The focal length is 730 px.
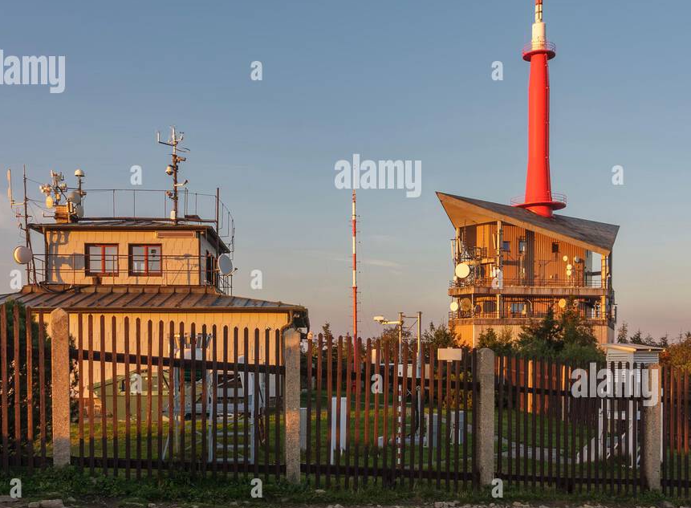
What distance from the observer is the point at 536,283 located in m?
53.3

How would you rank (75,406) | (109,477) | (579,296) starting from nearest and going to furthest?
(109,477) → (75,406) → (579,296)

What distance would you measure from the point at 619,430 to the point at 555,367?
1.64 m

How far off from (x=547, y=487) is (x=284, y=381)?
454 cm

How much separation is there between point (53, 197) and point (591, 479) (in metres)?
26.4

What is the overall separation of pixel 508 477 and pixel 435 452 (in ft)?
7.85

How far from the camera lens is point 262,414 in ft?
37.5

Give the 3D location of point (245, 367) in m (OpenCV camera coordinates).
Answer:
(-1.44, 1.64, 10.75)

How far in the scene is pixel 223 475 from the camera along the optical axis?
35.1 feet

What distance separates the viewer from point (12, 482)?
996cm

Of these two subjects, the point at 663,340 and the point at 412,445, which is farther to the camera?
the point at 663,340

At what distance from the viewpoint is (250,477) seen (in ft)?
35.1

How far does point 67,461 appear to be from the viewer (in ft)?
34.6

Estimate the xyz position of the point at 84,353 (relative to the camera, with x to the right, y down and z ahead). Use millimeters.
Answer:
(-3683, 1399, 10622)

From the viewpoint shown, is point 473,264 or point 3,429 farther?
point 473,264

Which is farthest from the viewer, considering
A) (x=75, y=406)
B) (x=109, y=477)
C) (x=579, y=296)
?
(x=579, y=296)

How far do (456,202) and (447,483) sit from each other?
43668 mm

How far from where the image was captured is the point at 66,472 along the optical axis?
1044cm

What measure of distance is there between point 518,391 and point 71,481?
259 inches

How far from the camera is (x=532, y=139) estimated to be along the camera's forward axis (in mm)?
59982

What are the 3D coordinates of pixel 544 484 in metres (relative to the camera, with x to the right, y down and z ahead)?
(3.15, 3.63, 11.63)

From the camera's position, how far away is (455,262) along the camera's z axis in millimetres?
55770
